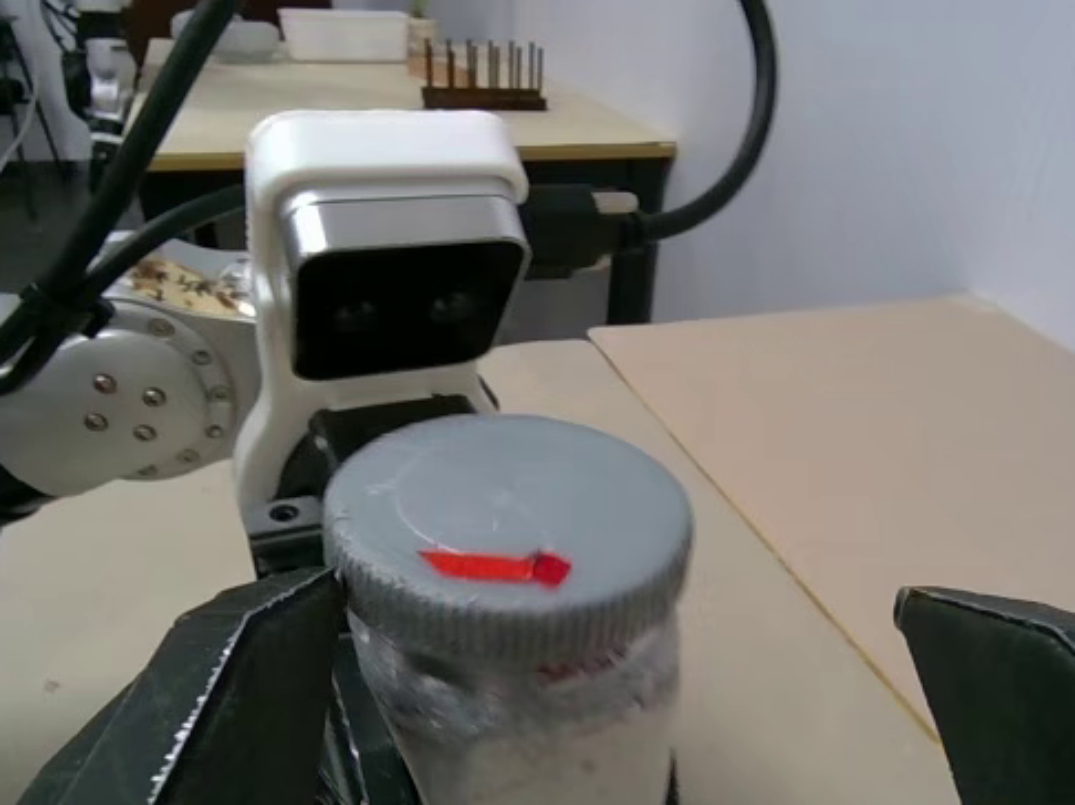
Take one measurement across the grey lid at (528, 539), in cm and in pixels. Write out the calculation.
Physical span ≈ 4.4 cm
Opposite edges: (326, 539), (691, 539)
Apparent span = 691 − 326 = 365 px
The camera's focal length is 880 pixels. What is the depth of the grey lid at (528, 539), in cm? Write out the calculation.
Depth = focal length × physical span / apparent span = 880 × 4.4 / 365 = 10.6 cm
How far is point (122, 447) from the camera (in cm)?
23.1
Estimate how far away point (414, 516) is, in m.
0.108
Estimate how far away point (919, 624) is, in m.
0.099
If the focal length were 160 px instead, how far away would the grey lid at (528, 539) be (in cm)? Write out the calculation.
Depth = focal length × physical span / apparent span = 160 × 4.4 / 365 = 1.9 cm
